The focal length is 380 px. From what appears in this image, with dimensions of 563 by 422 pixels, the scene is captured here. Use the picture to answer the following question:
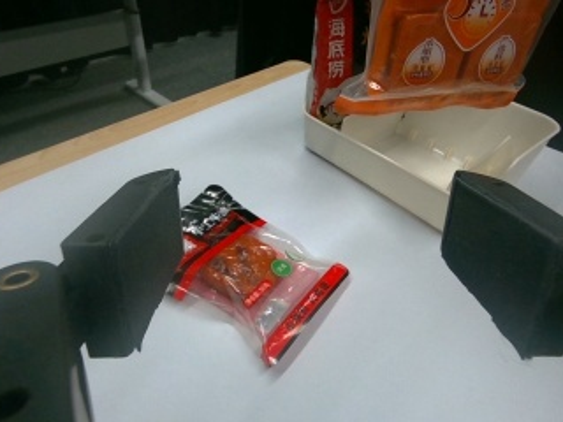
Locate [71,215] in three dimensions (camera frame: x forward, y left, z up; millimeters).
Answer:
(357, 195, -4)

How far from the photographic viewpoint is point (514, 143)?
398 millimetres

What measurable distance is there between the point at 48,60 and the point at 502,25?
1.766 metres

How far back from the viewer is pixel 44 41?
152.6cm

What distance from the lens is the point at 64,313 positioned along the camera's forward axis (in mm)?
62

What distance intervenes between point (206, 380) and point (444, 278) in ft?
0.700

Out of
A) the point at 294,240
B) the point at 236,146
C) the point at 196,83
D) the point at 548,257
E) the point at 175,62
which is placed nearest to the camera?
the point at 548,257

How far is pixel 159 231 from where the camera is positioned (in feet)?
0.298

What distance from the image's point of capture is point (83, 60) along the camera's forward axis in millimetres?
2048

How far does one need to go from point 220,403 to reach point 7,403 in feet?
0.710

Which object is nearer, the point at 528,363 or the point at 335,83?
the point at 528,363

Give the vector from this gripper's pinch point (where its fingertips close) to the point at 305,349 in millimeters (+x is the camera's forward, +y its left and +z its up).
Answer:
(166, -10, -104)

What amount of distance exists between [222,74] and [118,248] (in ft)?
7.457

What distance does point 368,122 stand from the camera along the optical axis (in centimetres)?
44.3

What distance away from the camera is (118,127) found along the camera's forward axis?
493 millimetres

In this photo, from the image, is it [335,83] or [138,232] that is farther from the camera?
[335,83]

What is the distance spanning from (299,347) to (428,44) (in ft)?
0.826

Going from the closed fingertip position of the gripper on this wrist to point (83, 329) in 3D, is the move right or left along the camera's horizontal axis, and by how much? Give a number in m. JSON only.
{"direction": "left", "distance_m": 0.045}

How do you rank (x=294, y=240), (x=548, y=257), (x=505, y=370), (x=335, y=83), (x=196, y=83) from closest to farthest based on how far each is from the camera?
(x=548, y=257) → (x=505, y=370) → (x=294, y=240) → (x=335, y=83) → (x=196, y=83)

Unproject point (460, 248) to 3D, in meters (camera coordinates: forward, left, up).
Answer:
(0.099, -0.047, -0.010)

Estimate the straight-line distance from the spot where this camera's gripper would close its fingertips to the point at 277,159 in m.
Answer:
0.346

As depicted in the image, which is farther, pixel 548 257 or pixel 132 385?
pixel 132 385

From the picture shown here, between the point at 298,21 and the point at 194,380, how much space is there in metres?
1.456

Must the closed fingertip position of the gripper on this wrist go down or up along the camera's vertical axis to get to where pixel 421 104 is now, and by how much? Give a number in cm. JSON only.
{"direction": "up", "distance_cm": 8.7}

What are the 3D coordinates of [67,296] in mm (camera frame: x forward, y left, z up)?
(68, 38, -15)

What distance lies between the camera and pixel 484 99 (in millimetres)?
333

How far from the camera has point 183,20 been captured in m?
2.417
